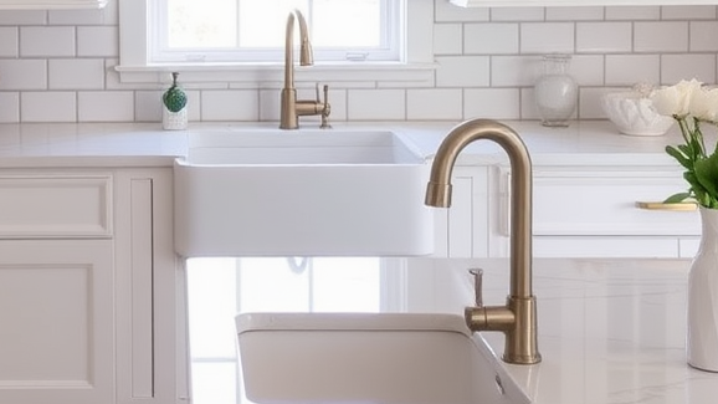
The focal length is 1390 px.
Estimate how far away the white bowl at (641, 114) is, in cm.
423.0
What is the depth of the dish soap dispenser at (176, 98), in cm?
443.0
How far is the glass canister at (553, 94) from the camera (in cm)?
445.3
